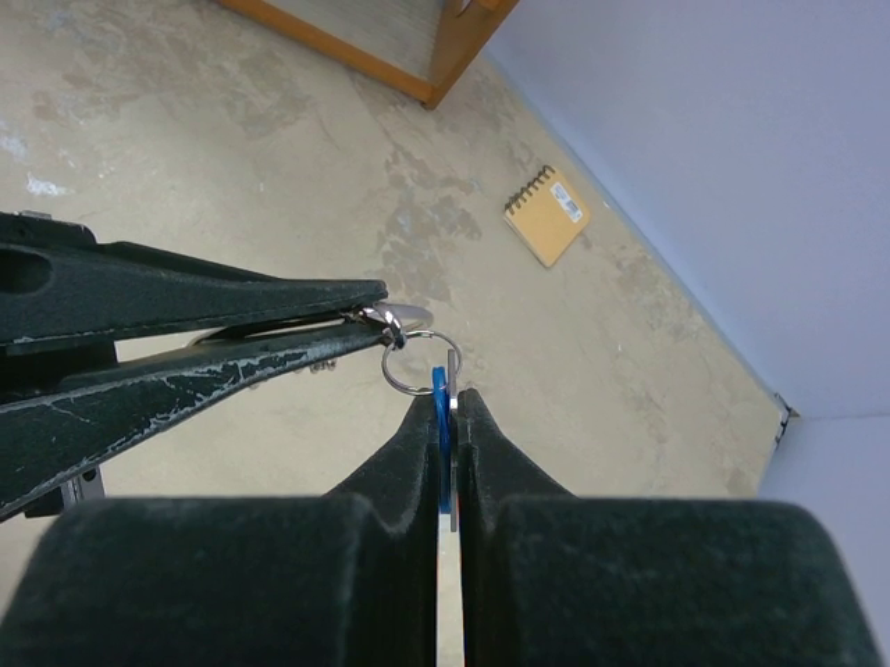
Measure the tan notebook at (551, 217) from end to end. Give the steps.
True size ~ 8.3 cm
Endpoints: (524, 187), (572, 240)
Apparent size = sqrt((572 - 524)**2 + (240 - 187)**2) = 72 px
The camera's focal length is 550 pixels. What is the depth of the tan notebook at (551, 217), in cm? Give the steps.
Distance = focal length * true size / apparent size = 550 * 8.3 / 72 = 63.4 cm
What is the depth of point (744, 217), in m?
0.64
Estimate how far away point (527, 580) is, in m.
0.03
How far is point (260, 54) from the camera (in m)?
0.51
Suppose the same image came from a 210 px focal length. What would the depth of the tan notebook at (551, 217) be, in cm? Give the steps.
Distance = focal length * true size / apparent size = 210 * 8.3 / 72 = 24.2 cm
